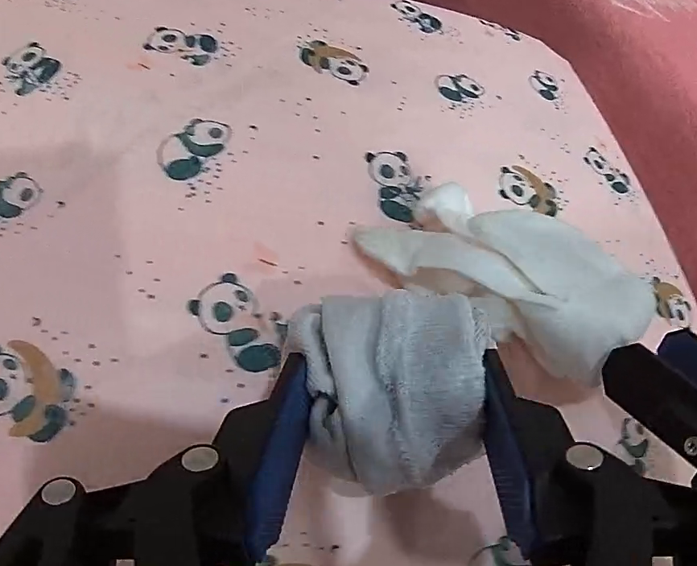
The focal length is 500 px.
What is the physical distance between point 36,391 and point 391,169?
159 millimetres

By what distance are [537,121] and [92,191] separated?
23.0cm

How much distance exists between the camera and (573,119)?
0.27 metres

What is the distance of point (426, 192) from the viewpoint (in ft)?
0.67

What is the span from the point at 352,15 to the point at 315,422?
0.23m

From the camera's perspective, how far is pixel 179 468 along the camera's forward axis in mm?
80

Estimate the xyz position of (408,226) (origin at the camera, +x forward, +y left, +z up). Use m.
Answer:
(0.192, -0.023, 0.022)

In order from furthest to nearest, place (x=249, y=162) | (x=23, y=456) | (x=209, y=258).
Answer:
(x=249, y=162)
(x=209, y=258)
(x=23, y=456)

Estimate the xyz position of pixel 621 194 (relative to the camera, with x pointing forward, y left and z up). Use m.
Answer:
(0.251, -0.157, 0.049)

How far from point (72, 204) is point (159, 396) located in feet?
0.24

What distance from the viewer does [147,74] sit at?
189 millimetres

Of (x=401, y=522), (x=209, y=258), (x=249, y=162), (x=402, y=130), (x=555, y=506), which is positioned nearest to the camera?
(x=555, y=506)

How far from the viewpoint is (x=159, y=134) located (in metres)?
0.18

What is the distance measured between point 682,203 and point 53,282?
0.42m

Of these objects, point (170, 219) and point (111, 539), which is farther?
point (170, 219)

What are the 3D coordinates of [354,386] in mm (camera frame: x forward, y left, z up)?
(117, -1, -25)

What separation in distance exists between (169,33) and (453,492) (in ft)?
0.75

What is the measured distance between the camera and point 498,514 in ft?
0.49

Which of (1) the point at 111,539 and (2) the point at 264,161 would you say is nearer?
(1) the point at 111,539

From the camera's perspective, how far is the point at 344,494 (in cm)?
14.0

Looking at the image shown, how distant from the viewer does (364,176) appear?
197 millimetres

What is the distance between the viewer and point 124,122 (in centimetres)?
17.5

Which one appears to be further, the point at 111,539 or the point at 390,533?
the point at 390,533
